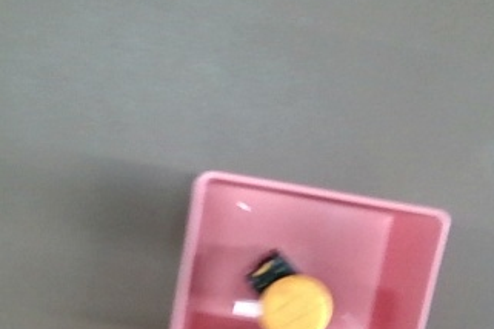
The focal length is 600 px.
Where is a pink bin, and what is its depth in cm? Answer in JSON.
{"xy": [374, 249], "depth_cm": 40.8}
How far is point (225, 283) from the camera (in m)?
0.408
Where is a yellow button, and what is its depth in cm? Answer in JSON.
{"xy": [296, 303], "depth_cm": 32.9}
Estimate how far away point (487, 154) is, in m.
0.400
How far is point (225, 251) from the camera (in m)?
0.404
